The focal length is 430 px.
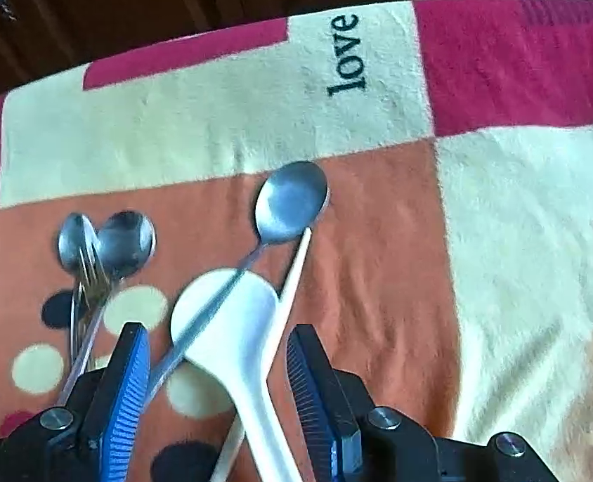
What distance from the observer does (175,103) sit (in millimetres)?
278

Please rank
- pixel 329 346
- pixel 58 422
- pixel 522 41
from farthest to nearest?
pixel 522 41, pixel 329 346, pixel 58 422

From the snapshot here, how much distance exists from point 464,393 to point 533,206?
109 millimetres

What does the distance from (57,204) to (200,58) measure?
15.0cm

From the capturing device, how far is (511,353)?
0.18 metres

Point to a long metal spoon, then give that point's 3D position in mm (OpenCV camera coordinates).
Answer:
[277,220], at (-11, -11, 239)

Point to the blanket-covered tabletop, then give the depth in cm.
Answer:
(558, 220), 20.6 cm

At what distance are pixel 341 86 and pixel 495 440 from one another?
225 mm

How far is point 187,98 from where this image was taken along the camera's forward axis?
276mm

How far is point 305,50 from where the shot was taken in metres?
0.26

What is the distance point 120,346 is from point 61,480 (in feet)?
0.15

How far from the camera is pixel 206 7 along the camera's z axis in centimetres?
62.5

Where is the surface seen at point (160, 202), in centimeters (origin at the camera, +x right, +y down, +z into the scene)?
(-8.6, -2.5, 26.6)

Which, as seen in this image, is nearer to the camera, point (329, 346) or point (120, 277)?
point (329, 346)

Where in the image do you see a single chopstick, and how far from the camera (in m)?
(236, 435), 0.176 m

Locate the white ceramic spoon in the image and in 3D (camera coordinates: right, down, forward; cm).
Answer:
(249,361), at (-2.0, 5.4, 18.8)

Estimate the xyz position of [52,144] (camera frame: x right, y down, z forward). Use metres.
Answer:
(-0.189, -0.076, 0.294)

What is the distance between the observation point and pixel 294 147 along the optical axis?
0.26 meters

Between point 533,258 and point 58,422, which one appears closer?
point 58,422

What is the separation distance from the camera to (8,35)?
24.58 inches

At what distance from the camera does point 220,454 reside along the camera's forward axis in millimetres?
173
